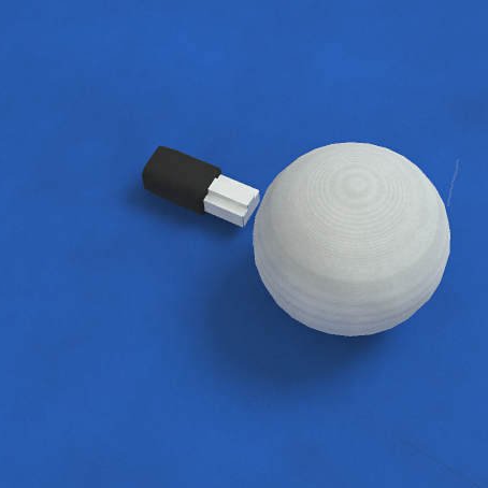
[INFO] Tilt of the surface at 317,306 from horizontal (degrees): 77
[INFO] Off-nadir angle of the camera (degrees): 31
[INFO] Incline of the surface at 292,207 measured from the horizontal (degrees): 36
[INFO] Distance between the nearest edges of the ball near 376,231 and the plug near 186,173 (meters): 0.013
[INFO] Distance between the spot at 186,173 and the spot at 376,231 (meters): 0.083
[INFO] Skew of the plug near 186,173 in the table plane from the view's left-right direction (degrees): 28
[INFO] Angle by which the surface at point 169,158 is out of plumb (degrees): 88
